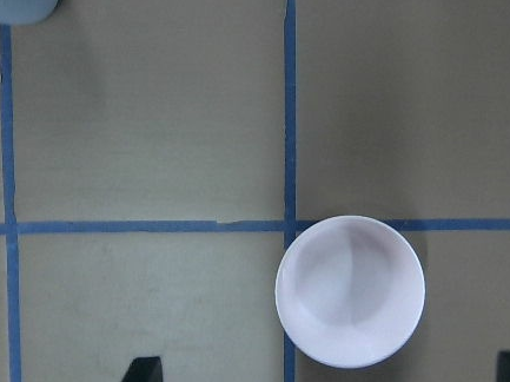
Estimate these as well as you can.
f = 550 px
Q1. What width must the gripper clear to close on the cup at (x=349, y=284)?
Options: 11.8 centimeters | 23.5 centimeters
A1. 11.8 centimeters

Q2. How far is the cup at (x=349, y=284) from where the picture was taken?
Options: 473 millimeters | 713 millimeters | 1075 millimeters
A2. 473 millimeters

